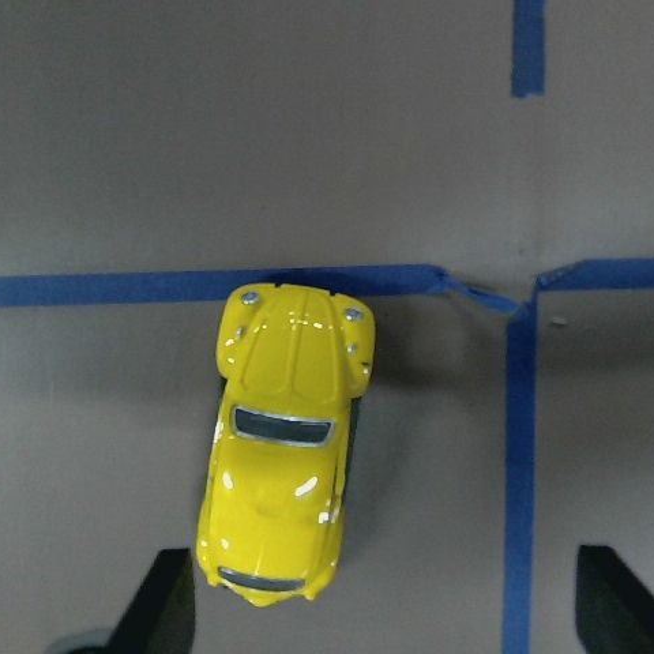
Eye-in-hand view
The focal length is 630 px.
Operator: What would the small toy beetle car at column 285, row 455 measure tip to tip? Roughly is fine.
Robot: 10 centimetres.
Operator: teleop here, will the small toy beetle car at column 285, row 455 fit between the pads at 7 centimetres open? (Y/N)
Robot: Y.
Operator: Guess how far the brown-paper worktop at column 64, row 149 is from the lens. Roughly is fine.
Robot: 20 centimetres.
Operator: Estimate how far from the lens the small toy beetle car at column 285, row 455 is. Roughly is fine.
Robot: 18 centimetres.
